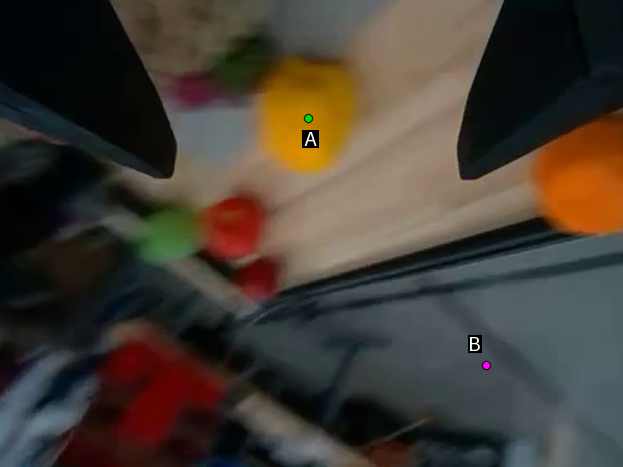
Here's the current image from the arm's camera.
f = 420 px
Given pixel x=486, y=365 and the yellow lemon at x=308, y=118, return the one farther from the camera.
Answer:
Pixel x=486, y=365
